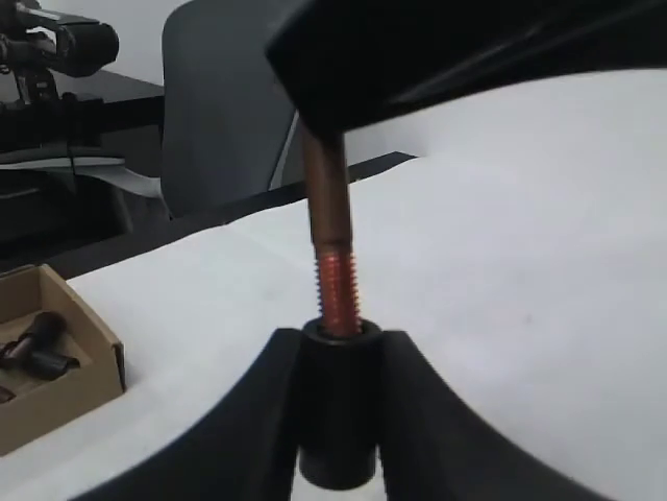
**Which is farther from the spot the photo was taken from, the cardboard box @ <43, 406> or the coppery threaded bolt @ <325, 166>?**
cardboard box

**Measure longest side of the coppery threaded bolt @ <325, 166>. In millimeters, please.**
40

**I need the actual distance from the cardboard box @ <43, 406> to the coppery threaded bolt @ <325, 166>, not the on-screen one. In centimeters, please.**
29.3

